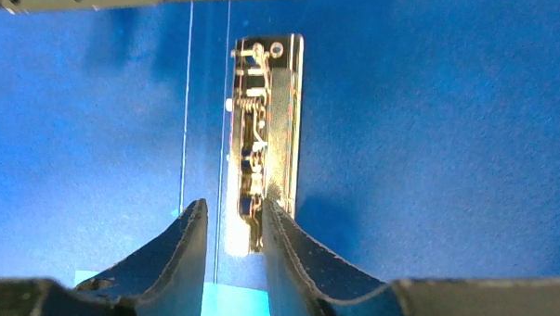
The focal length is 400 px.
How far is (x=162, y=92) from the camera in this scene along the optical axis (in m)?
0.19

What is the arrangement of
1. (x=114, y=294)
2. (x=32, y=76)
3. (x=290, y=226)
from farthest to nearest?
(x=32, y=76), (x=290, y=226), (x=114, y=294)

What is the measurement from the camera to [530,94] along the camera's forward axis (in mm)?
179

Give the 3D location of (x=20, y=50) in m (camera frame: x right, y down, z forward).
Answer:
(-0.139, -0.058, 0.202)

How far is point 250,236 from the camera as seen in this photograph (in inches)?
7.36

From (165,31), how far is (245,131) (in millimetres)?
65

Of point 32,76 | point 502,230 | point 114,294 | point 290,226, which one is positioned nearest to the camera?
point 114,294

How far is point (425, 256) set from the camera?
0.18m

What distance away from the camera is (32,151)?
0.655 feet

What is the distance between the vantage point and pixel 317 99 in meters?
0.19

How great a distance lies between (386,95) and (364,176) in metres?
0.04

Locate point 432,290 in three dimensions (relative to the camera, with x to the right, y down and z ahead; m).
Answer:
(0.012, 0.011, 0.034)

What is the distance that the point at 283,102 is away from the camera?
186 millimetres

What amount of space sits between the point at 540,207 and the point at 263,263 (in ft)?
0.39

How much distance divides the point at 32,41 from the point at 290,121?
5.72 inches

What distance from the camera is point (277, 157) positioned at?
186 mm

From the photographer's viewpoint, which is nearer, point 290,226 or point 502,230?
point 290,226

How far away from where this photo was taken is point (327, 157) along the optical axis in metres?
0.19

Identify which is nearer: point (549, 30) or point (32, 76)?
point (549, 30)

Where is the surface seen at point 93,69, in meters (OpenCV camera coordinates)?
(-0.096, -0.046, 0.197)

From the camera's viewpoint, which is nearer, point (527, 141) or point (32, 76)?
point (527, 141)

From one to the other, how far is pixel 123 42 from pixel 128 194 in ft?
0.25

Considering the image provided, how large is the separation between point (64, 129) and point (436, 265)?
19.1 cm
